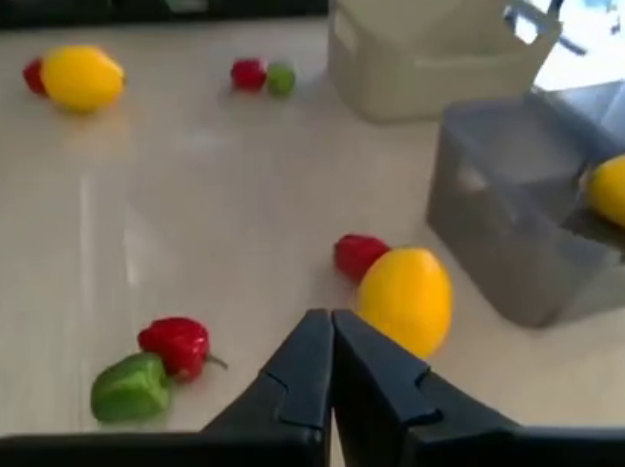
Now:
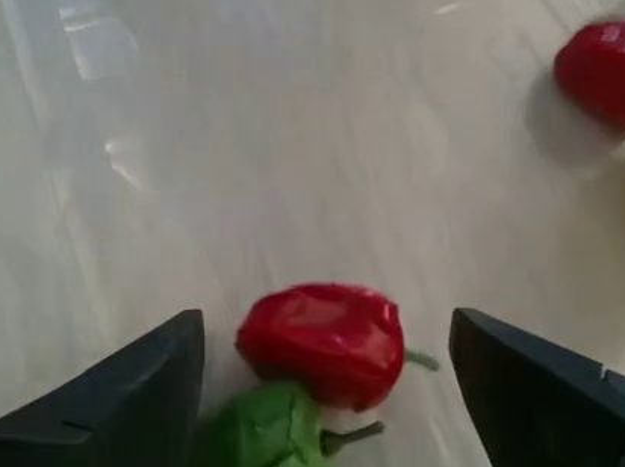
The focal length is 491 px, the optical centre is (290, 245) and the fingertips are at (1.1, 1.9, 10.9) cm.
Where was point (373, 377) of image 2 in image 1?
[194, 359]
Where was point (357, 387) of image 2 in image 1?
[187, 364]
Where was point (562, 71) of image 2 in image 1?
[336, 256]
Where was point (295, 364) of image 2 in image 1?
[161, 350]
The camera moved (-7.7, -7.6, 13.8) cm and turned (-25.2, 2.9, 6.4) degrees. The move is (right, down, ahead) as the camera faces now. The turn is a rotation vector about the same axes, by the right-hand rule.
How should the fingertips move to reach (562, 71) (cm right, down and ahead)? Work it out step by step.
Same point in image 1: (336, 256)
Lens distortion: small
With the camera's turn undone = (336, 256) rotated by (25.2, -2.9, -6.4) degrees = (302, 24)
Disparity in x = 302 − 562 = -260 px
Pixels from centre = 302 − 290 = 12 px
Depth = (focal length × move right − pixels from centre × move ahead) / disparity = (491 × (-7.7) − 12 × 13.8) / (-260) = (-3780.7 − 165.6) / (-260) = -3946.3 / (-260) = 15.2 cm
Right of the camera = (x − centre x) × depth / focal length = (562 − 290) × 15.2 / 491 = 8.4 cm
Down from the camera = (y − centre y) × depth / focal length = (71 − 245) × 15.2 / 491 = -5.4 cm
Offset = (right, down, depth) − fingertips = (8.4, -5.4, 15.2) − (1.1, 1.9, 10.9) = (7.3, -7.3, 4.3) cm
Between the fingers? no
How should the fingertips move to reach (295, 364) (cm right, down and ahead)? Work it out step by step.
Same point in image 1: (161, 350)
Lens distortion: small
With the camera's turn undone = (161, 350) rotated by (25.2, -2.9, -6.4) degrees = (135, 146)
Disparity in y = 146 − 364 = -218 px
Pixels from centre = 146 − 245 = -99 px
Depth = (focal length × move down − pixels from centre × move ahead) / disparity = (491 × (-7.6) − (-99) × 13.8) / (-218) = (-3731.6 − (-1366.2)) / (-218) = -2365.4 / (-218) = 10.9 cm
Right of the camera = (x − centre x) × depth / focal length = (295 − 290) × 10.9 / 491 = 0.1 cm
Down from the camera = (y − centre y) × depth / focal length = (364 − 245) × 10.9 / 491 = 2.6 cm
Offset = (right, down, depth) − fingertips = (0.1, 2.6, 10.9) − (1.1, 1.9, 10.9) = (-1.0, 0.7, 0.0) cm
Between the fingers? yes
